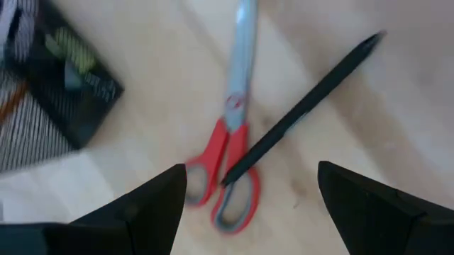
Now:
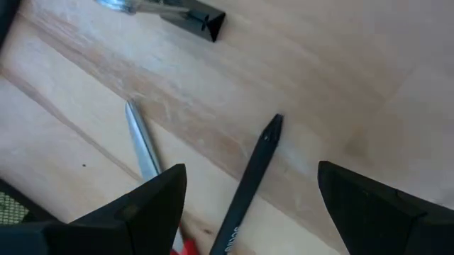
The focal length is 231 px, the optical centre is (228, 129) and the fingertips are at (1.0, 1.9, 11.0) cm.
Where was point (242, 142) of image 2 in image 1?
[334, 51]
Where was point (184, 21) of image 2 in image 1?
out of view
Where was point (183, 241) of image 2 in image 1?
[241, 123]
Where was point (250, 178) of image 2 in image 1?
[324, 85]
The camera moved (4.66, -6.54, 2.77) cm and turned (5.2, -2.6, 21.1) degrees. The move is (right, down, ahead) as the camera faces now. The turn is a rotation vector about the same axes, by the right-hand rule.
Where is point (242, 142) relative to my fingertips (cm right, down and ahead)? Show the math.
Same point in image 1: (334, 51)
Lens distortion: small
With the camera's turn undone = (334, 51) rotated by (-5.2, 2.6, -21.1) degrees = (312, 38)
Shift in y = 38 - 142 = -104 px
Pixels from centre = 38 - 129 = -91 px
Depth = (focal length · move down - pixels from centre · move ahead) / shift = (231 · (-6.54) - (-91) · 2.77) / (-104) = (-1510.74 - (-252.07)) / (-104) = -1258.67 / (-104) = 12.1 cm
Right of the camera = (x - centre x) · depth / focal length = (242 - 228) · 12.1 / 231 = 0.7 cm
Down from the camera = (y - centre y) · depth / focal length = (142 - 129) · 12.1 / 231 = 0.7 cm
Offset = (right, down, depth) - fingertips = (0.7, 0.7, 12.1) - (1.0, 1.9, 11.0) = (-0.3, -1.2, 1.1) cm
Is that point where the fingertips would close? maybe
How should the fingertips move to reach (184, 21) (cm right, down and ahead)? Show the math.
Same point in image 1: out of view, so can't triangulate
Depth ≈ 10.3 cm
Right of the camera = (x - centre x) · depth / focal length = (184 - 228) · 10.3 / 231 = -2.0 cm
Down from the camera = (y - centre y) · depth / focal length = (21 - 129) · 10.3 / 231 = -4.8 cm
Offset = (right, down, depth) - fingertips = (-2.0, -4.8, 10.3) - (1.0, 1.9, 11.0) = (-3.0, -6.7, -0.7) cm
Is that point where the fingertips would close? no
